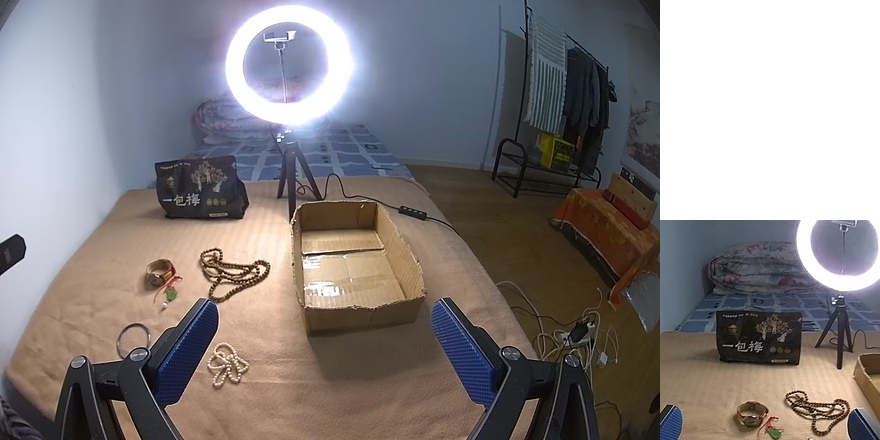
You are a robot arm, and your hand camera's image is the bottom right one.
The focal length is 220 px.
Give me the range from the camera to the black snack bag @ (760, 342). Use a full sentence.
The black snack bag @ (760, 342) is at a depth of 23.4 inches.
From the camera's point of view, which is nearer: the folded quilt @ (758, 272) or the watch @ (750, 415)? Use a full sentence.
The nearer to the camera, of the folded quilt @ (758, 272) and the watch @ (750, 415), is the watch.
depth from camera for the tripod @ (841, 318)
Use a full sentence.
The tripod @ (841, 318) has a depth from the camera of 23.5 inches.
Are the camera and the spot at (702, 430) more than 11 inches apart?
Yes.
